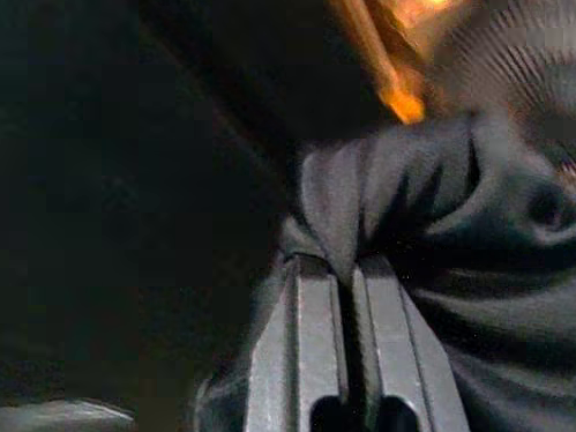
Need depth of point (536, 226) from the camera. I need it in inches. No need to be exact.
=> 4
Length of the straight line joining point (536, 226) and point (259, 412)? I need it in inches. No need to be exact.
=> 3
Identify the one closer to the camera: point (381, 220) or point (346, 382).
=> point (346, 382)
distance from camera to point (387, 248)? I need it in inches. No need to be exact.
=> 4
Distance from point (346, 382) to point (513, 381)? I need it in inches. No need to be exact.
=> 2
hey which is further back, point (513, 381) or point (299, 354)
=> point (513, 381)
How far off is point (259, 412) from whoever took this picture? I need it in inches. No need to be exact.
=> 3
